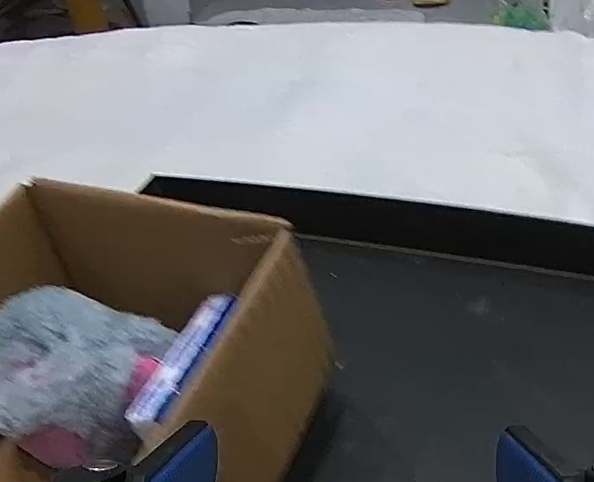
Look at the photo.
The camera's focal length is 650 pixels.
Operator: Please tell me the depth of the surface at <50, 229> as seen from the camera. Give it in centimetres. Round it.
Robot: 32 cm.
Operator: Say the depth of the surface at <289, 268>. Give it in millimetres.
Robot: 246 mm.
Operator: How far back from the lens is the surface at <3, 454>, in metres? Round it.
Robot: 0.30 m.
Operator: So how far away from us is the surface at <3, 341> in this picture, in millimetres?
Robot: 277 mm.
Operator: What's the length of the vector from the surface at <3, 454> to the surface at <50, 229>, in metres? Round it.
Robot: 0.12 m.
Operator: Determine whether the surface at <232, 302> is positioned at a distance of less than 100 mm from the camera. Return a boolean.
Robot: False
